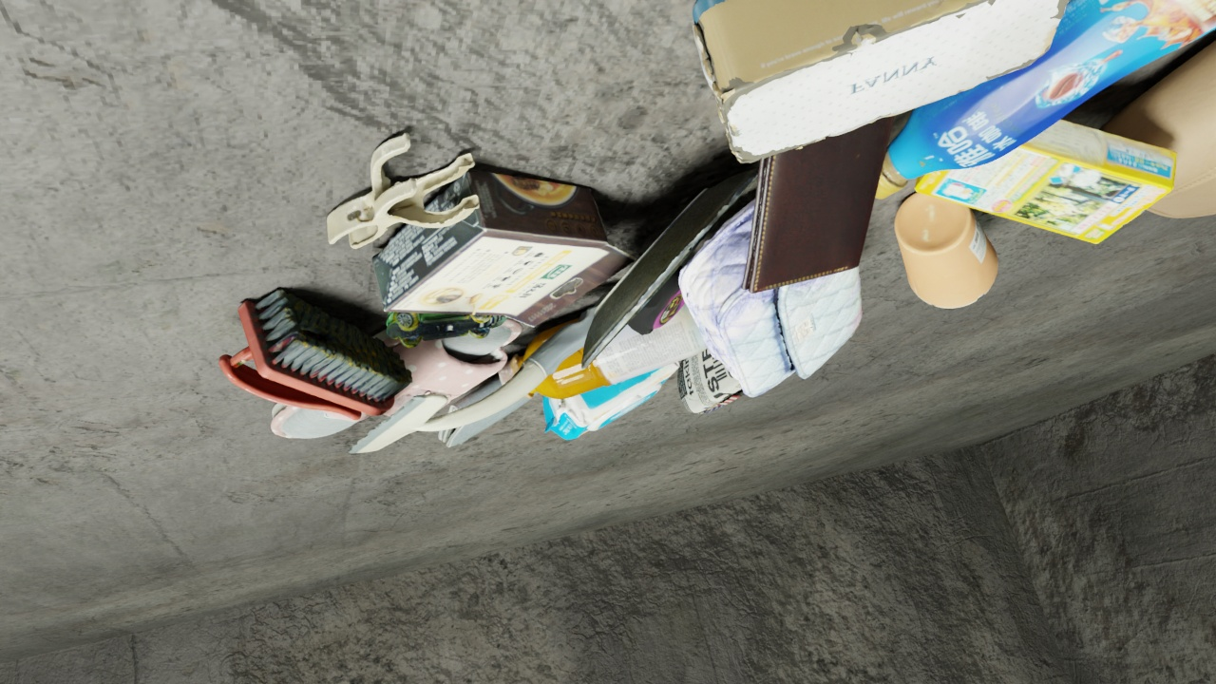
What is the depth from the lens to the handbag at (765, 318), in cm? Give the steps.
Edge pixels: (706, 241), (827, 361)
Real span across the view ≈ 13.3 cm
Apparent span = √((827 − 706)² + (361 − 241)²) = 170 px
Focal length ≈ 870 px
Depth = focal length × real span ÷ apparent span = 870 × 13.3 ÷ 170 = 68.1 cm
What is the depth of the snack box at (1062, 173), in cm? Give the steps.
Edge pixels: (916, 190), (1175, 157)
Real span across the view ≈ 18.1 cm
Apparent span = √((1175 − 916)² + (190 − 157)²) = 261 px
Depth = focal length × real span ÷ apparent span = 870 × 18.1 ÷ 261 = 60.3 cm
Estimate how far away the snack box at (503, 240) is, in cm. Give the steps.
Edge pixels: (394, 235), (631, 258)
Real span across the view ≈ 15.5 cm
Apparent span = √((631 − 394)² + (258 − 235)²) = 238 px
Depth = focal length × real span ÷ apparent span = 870 × 15.5 ÷ 238 = 56.7 cm
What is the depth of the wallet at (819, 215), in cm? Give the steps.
Edge pixels: (894, 118), (748, 289)
Real span across the view ≈ 14.0 cm
Apparent span = √((894 − 748)² + (289 − 118)²) = 225 px
Depth = focal length × real span ÷ apparent span = 870 × 14.0 ÷ 225 = 54.1 cm
